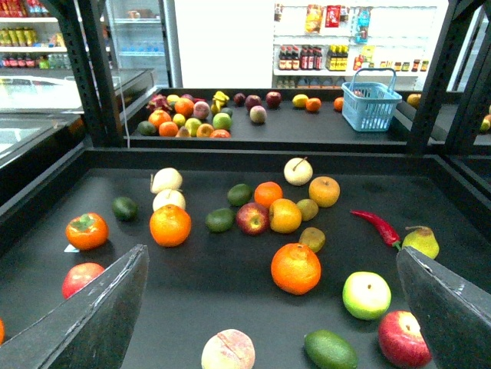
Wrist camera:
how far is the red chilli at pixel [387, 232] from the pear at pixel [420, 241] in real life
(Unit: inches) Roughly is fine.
Around 4 inches, point to point.
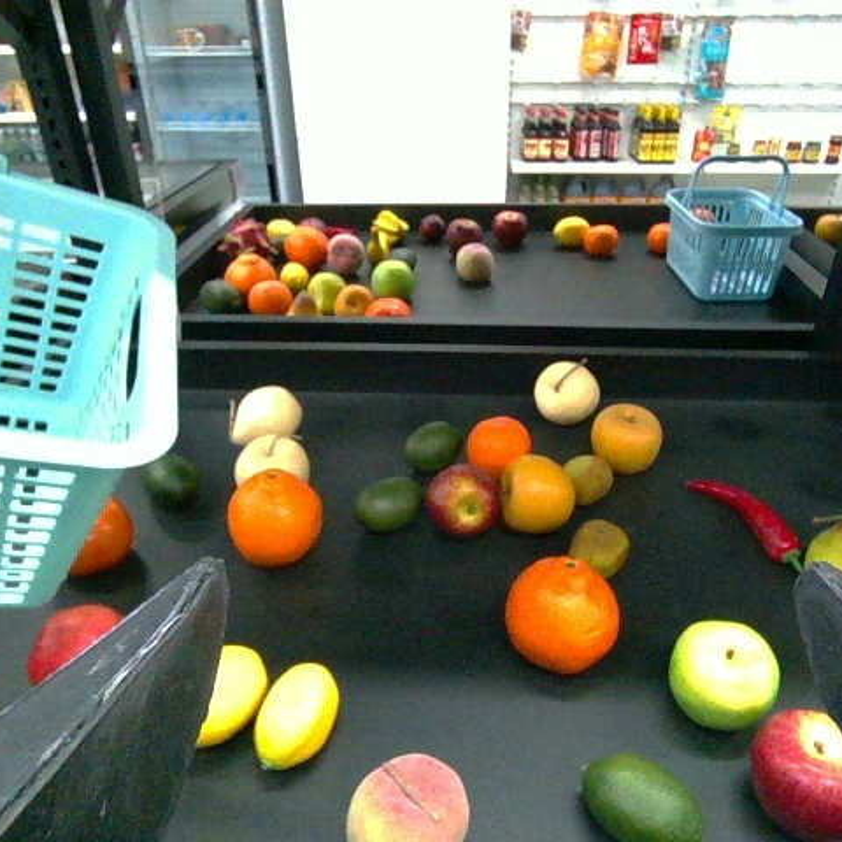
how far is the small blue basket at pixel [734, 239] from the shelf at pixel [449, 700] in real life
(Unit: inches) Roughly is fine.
Around 48 inches, point to point.
